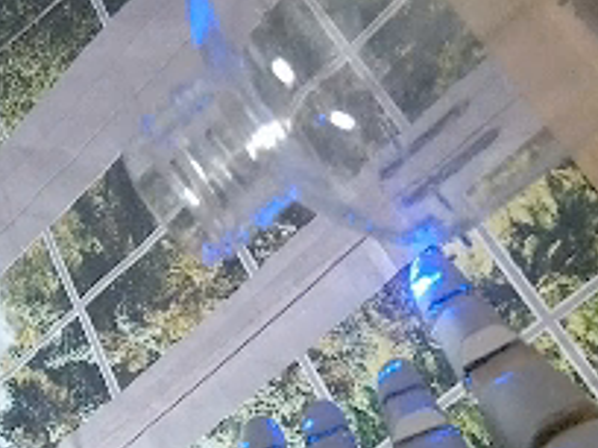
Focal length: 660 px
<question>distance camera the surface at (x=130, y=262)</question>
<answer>About 74.3 centimetres from the camera.</answer>
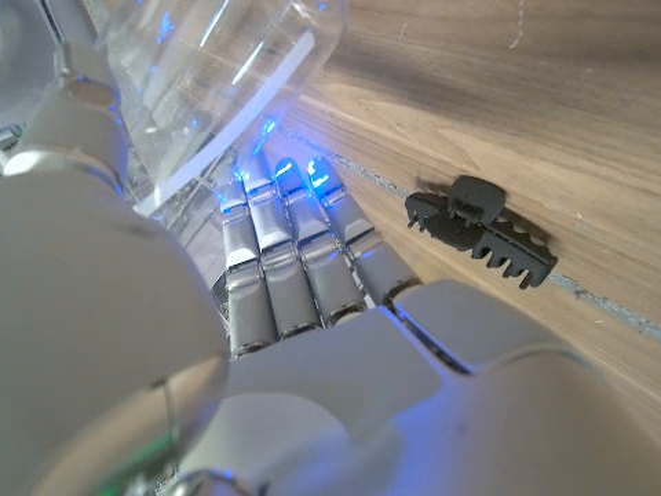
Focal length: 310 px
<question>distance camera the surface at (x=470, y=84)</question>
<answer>About 17.5 centimetres from the camera.</answer>
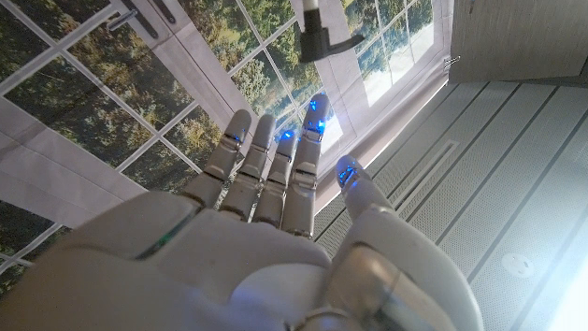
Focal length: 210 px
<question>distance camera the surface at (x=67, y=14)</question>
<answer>About 36.7 centimetres from the camera.</answer>
